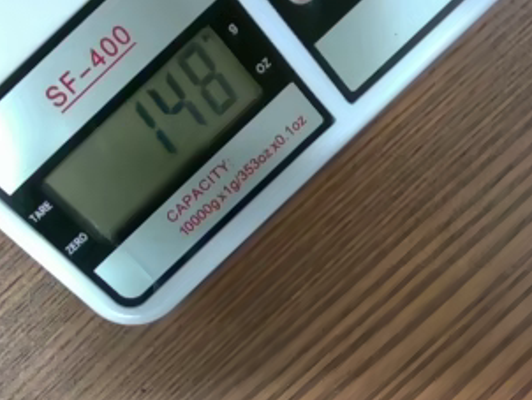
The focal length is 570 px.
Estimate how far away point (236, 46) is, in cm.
12.9
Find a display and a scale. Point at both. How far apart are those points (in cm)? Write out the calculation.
Display: at (178, 113), depth ≈ 13.0 cm
Scale: at (127, 76), depth ≈ 12.5 cm
Difference in the image plane ≈ 1.3 cm
Depth difference = 13.0 − 12.5 = 0.5 cm
Straight-line distance = √(difference in the image plane² + depth difference²) = √(1.3² + 0.5²) = 1.4 cm
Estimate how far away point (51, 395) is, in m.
0.16
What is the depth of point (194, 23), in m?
0.12
